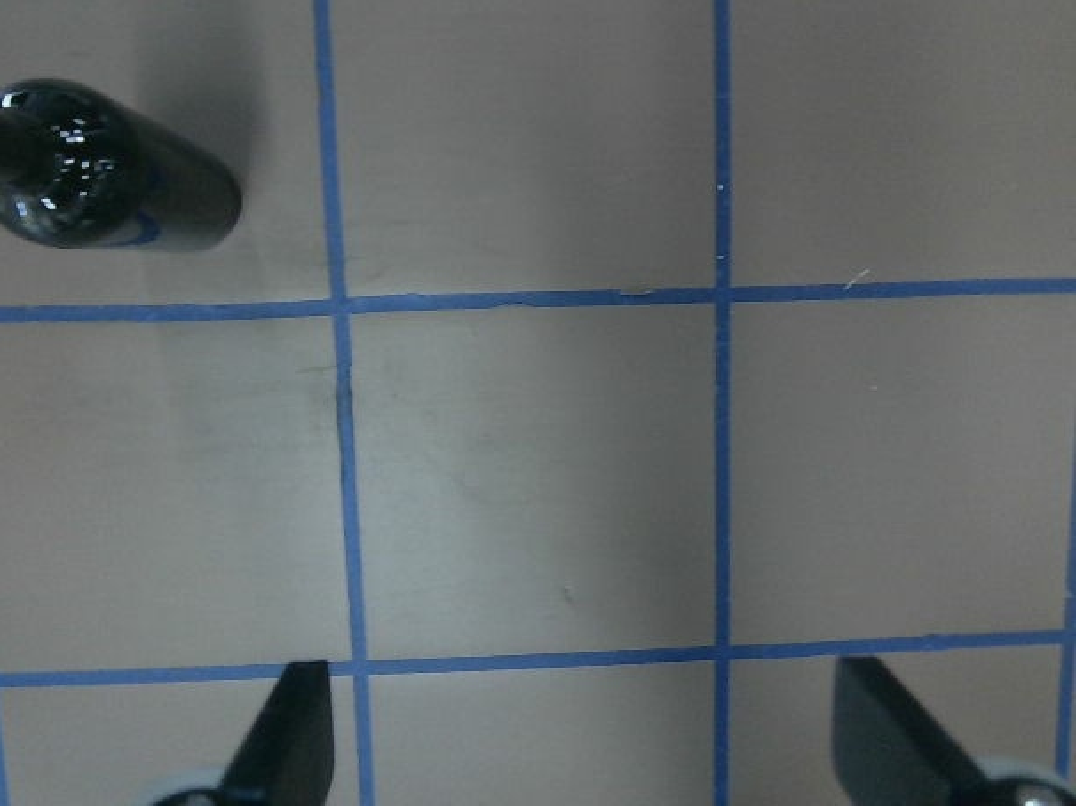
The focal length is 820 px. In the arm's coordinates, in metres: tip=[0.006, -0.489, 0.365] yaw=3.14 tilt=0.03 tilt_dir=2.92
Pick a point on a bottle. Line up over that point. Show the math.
Bottle: at (64, 165)
Going straight down, the gripper lands at: (515, 408)
Gap right in the picture: about -0.184 m
Gap up in the picture: about 0.128 m
Picture right, in the arm's axes = (cos(yaw), sin(yaw)) = (cos(3.14), sin(3.14)) = (-1.000, 0.002)
Picture up, in the arm's axes = (-sin(yaw), cos(yaw)) = (-0.002, -1.000)
Move = gap right * picture right + gap up * picture up = -0.184 * (-1.000, 0.002) + 0.128 * (-0.002, -1.000) = (0.184, -0.128) m
Goal = tip + move = (0.006, -0.489) + (0.184, -0.128) = (0.190, -0.617) m
Distance to move = sqrt(0.184^2 + (-0.128)^2) = 0.224 m
Lined up before moving (within 0.02 m)? 0.224 >= 0.02, so no
